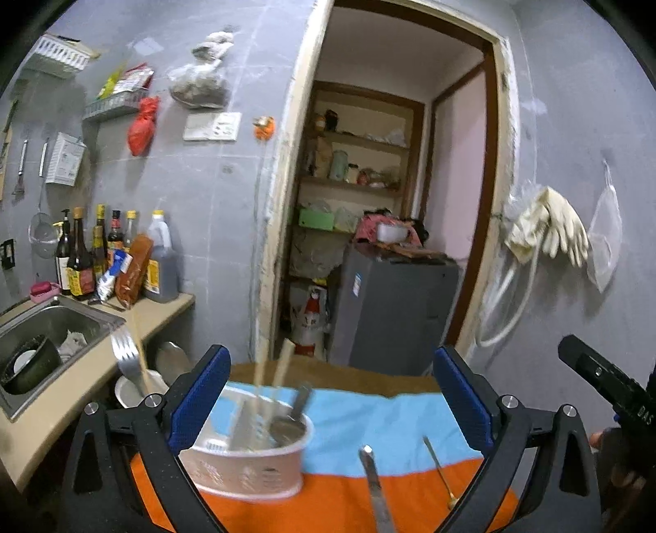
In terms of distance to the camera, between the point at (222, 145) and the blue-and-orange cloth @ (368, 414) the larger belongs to the point at (222, 145).
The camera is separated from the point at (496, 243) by 70.3 centimetres.
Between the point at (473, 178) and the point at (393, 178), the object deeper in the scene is the point at (393, 178).
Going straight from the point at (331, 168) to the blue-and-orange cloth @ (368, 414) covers 182.9 centimetres.
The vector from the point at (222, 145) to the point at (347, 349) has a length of 105.8 centimetres.
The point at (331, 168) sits 183.9 centimetres from the camera.
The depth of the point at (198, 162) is 59.0 centimetres.
